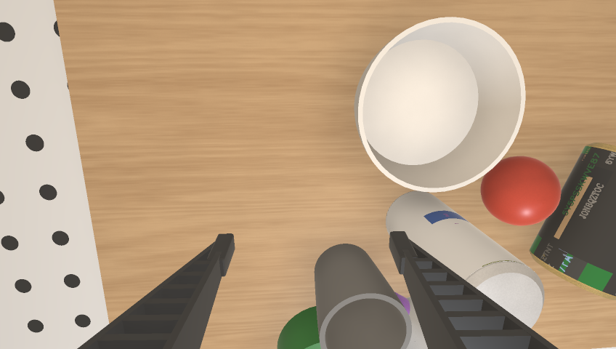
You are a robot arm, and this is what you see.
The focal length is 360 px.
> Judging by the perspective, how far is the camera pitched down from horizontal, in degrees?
74 degrees
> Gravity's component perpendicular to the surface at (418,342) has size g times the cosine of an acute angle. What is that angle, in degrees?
35 degrees
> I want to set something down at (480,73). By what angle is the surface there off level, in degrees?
79 degrees
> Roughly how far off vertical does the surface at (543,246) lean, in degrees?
6 degrees
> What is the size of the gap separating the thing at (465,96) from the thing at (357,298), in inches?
2.7 inches
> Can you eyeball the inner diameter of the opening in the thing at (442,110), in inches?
4.4 inches
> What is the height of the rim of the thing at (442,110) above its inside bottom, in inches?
1.7 inches
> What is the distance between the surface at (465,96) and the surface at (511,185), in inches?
3.1 inches
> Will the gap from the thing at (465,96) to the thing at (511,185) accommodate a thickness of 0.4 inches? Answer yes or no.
yes
